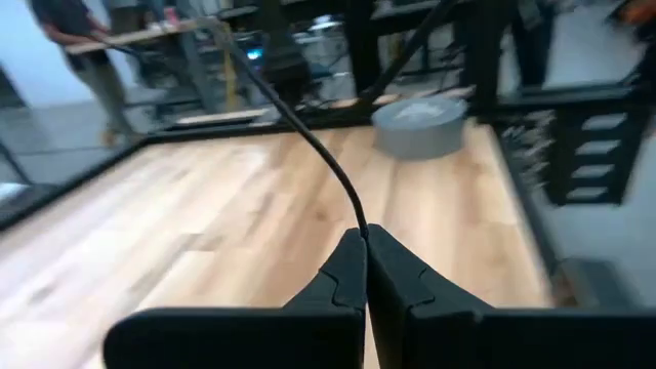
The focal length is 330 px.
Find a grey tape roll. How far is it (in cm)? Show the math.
Pixel: (417, 123)
Endpoints: (376, 133), (463, 123)
Span in pixels = √((463 - 376)² + (133 - 123)²) = 88 px
True span ≈ 12.5 cm
Depth = focal length × true span / span in pixels = 330 × 12.5 / 88 = 46.9 cm
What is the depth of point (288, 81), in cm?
63.3
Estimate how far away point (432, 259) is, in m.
0.31
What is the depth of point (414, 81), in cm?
330.0
